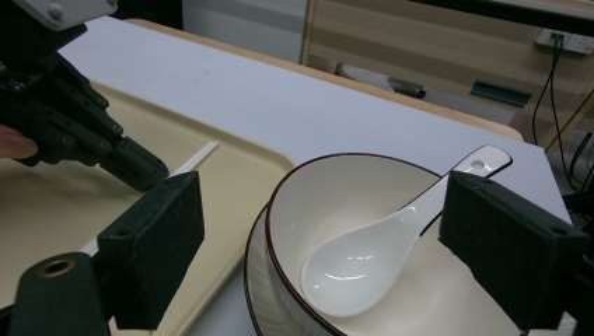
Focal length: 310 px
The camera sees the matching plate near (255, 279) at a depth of 15.0 centimeters.
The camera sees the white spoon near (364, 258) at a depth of 16.3 centimeters.
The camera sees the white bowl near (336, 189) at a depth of 17.8 centimeters.
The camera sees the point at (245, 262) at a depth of 15.9 centimeters.
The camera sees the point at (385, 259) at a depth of 15.9 centimeters.
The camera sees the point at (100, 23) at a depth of 56.0 centimeters.
